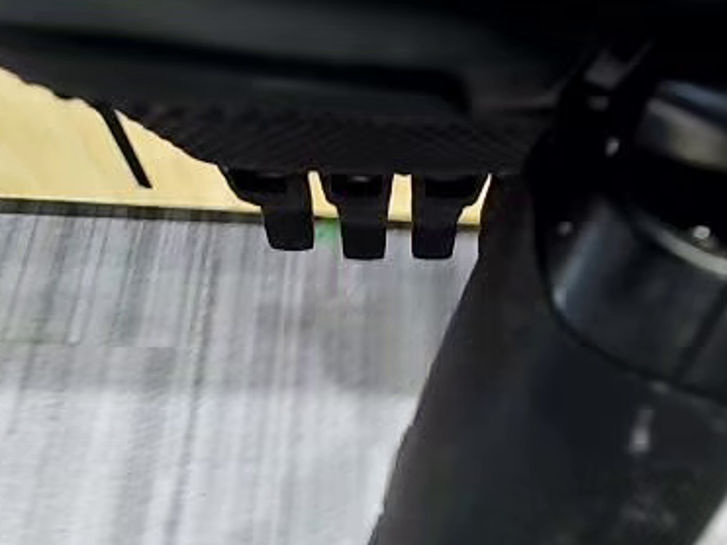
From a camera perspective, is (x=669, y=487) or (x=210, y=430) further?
(x=210, y=430)

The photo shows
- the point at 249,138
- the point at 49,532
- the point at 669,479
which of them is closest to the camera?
the point at 669,479

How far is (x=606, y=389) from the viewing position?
53 mm

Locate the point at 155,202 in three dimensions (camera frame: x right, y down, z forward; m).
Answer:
(-0.222, -0.072, 0.673)

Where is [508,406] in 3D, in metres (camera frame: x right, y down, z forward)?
(0.015, 0.014, 0.059)

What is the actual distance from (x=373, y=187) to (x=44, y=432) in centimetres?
60.8

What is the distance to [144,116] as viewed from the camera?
3.03 inches

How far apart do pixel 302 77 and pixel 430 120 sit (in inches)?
0.62

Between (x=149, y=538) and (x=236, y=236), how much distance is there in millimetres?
347

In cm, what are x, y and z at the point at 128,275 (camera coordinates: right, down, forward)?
(-26.8, 0.6, 71.0)

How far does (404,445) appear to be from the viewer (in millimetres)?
78

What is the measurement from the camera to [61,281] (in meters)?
0.706

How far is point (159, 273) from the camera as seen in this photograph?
0.711m

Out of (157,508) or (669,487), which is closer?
(669,487)

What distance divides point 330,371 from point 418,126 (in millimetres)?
597

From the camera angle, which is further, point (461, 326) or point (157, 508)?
point (157, 508)

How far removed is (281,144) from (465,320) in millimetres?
37

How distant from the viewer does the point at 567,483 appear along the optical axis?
57 mm

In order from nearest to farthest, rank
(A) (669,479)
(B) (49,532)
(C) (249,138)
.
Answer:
(A) (669,479) < (C) (249,138) < (B) (49,532)

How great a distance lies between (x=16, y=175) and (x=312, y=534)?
468 mm

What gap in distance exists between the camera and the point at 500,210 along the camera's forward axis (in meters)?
0.066

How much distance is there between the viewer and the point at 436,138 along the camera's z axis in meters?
0.077

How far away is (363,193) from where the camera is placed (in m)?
0.150
